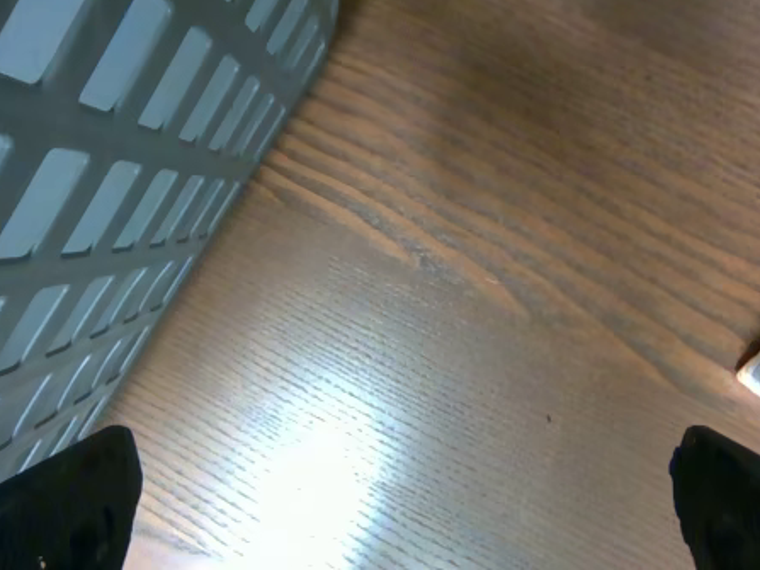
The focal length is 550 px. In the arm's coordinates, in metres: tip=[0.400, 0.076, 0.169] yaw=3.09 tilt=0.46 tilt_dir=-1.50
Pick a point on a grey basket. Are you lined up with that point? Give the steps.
Grey basket: pixel (80, 85)
Spot straight below the gripper: (419, 332)
Offset right in the image ≈ -0.068 m
Offset up in the image ≈ 0.071 m
Image right, in the arm's axes = (cos(yaw), sin(yaw)) = (cos(3.09), sin(3.09)) = (-0.999, 0.052)
Image up, in the arm's axes = (-sin(yaw), cos(yaw)) = (-0.052, -0.999)
Move = offset right × image right + offset up × image up = -0.068 × (-0.999, 0.052) + 0.071 × (-0.052, -0.999) = (0.064, -0.074) m
Goal = tip + move = (0.400, 0.076) + (0.064, -0.074) = (0.464, 0.002) m
Length of the move = √(0.064² + (-0.074)²) = 0.098 m
Lined up (within 0.02 m)? 0.098 ≥ 0.02, so no
